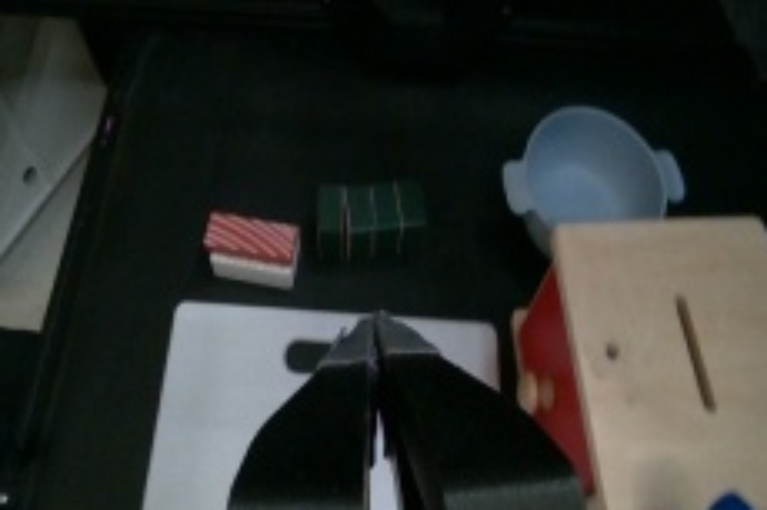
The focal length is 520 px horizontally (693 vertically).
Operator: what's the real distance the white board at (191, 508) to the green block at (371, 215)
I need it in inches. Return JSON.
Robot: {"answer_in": 8.8}
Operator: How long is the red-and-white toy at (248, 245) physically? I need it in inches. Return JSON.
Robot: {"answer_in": 3.1}
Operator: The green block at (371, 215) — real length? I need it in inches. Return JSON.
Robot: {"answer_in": 3.7}
